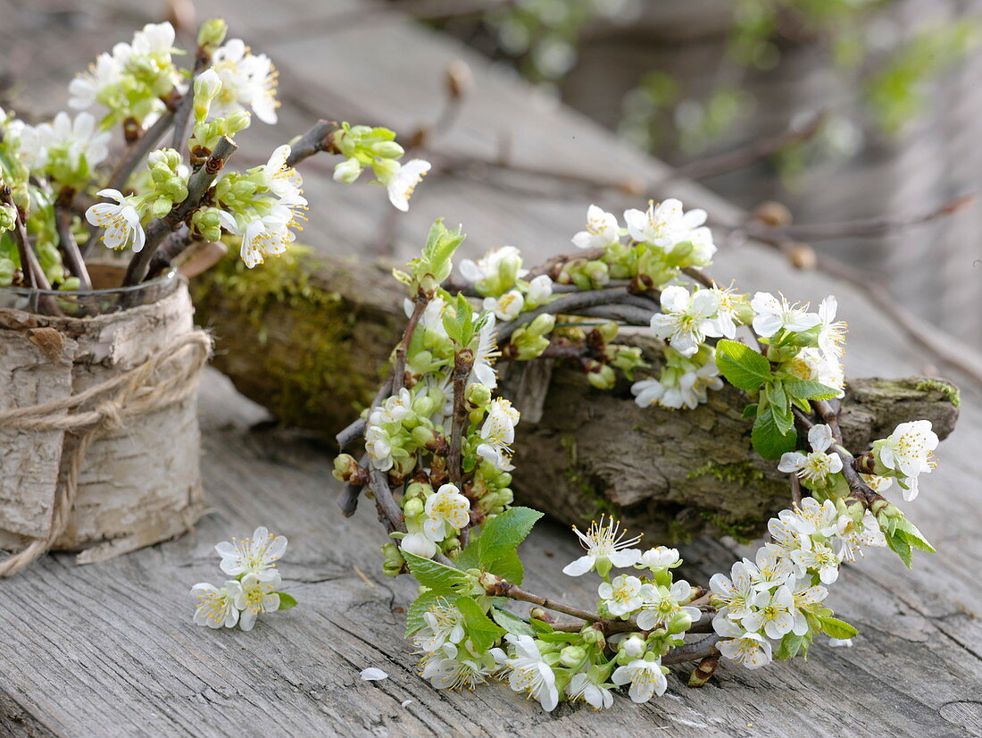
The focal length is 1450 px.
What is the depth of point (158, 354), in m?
0.60
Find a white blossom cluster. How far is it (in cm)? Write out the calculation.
Position in the image: (244, 582)
Edges: (209, 627), (278, 535)
Span in the image = sqrt((278 - 209)**2 + (627 - 535)**2) = 115 px
Real span ~ 4.6 cm
Depth = focal length * real span / span in the image = 1450 * 4.6 / 115 = 58.0 cm
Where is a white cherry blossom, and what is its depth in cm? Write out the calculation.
Position in the image: (910, 453)
Edges: (903, 498), (914, 421)
Span in the image = sqrt((914 - 903)**2 + (498 - 421)**2) = 78 px
Real span ~ 2.9 cm
Depth = focal length * real span / span in the image = 1450 * 2.9 / 78 = 53.9 cm
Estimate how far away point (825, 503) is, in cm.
53.4
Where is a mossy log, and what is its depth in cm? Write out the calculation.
Position in the image: (570, 426)
Edges: (198, 314), (946, 432)
Span in the image = sqrt((946 - 198)**2 + (432 - 314)**2) = 757 px
Real span ~ 34.4 cm
Depth = focal length * real span / span in the image = 1450 * 34.4 / 757 = 65.9 cm
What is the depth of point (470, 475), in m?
0.56
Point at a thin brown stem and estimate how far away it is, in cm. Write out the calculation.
Position in the image: (179, 210)
Edges: (125, 285), (231, 139)
Span in the image = sqrt((231 - 125)**2 + (285 - 139)**2) = 180 px
Real span ~ 6.8 cm
Depth = focal length * real span / span in the image = 1450 * 6.8 / 180 = 54.8 cm
